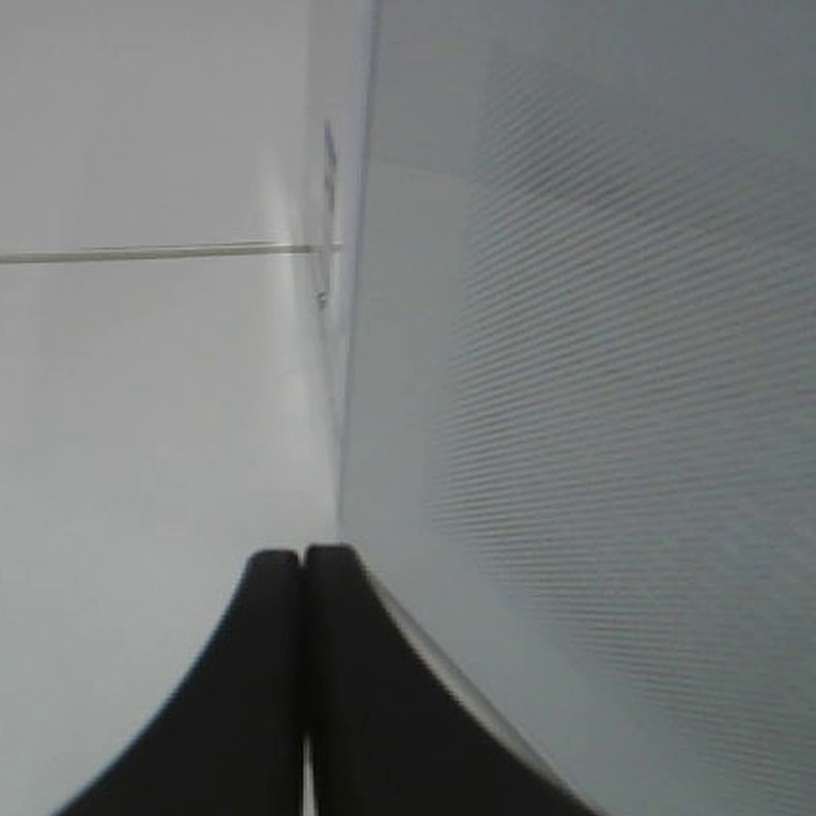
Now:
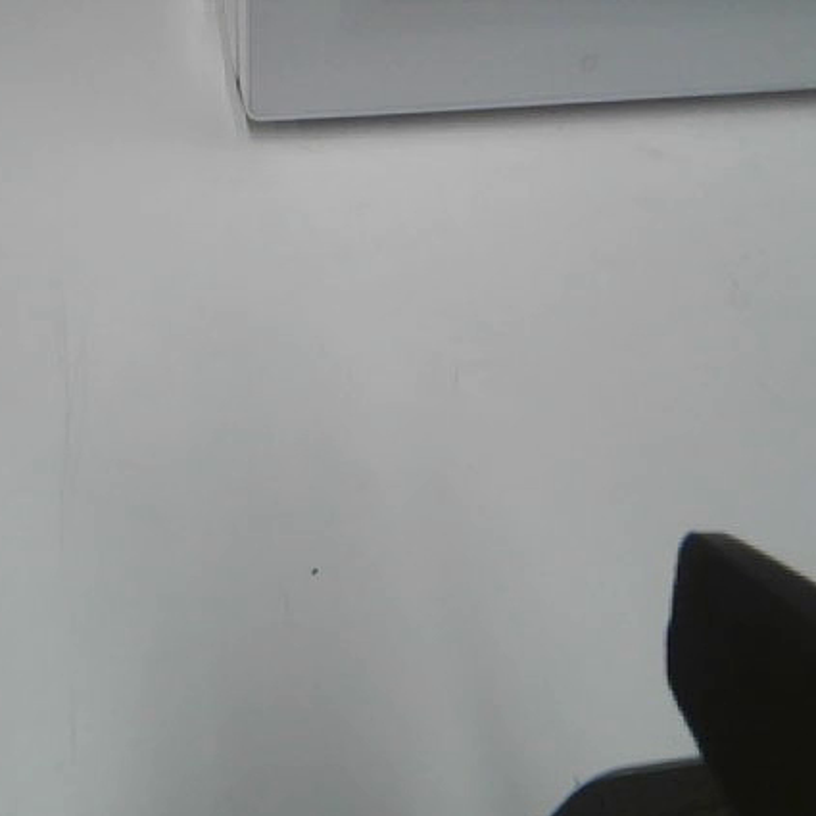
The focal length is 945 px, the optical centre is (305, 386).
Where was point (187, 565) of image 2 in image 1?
out of view
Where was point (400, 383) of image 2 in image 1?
out of view
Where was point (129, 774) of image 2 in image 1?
out of view
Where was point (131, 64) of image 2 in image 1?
[209, 472]
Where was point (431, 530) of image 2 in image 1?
out of view
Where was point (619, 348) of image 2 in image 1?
out of view
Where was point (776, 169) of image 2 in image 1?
out of view
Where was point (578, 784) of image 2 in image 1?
out of view
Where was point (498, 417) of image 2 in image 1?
out of view
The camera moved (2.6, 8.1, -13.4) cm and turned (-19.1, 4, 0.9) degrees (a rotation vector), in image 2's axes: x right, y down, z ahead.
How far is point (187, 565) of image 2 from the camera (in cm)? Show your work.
Match in image 1: out of view, so can't triangulate
Estimated depth ≈ 37.6 cm
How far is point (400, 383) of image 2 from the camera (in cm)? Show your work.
Match in image 1: out of view, so can't triangulate
Estimated depth ≈ 42.6 cm
